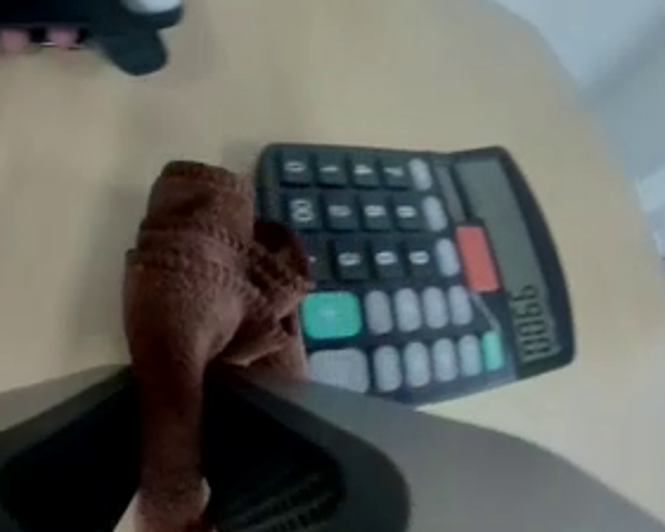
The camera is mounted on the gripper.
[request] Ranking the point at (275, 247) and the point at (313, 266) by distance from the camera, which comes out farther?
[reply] When the point at (275, 247) and the point at (313, 266) are compared by camera distance, the farther is the point at (313, 266).
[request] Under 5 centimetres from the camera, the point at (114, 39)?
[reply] no
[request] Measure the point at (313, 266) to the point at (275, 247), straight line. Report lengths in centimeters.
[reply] In the real scene, the point at (313, 266) and the point at (275, 247) are separated by 3.3 centimetres, point to point.
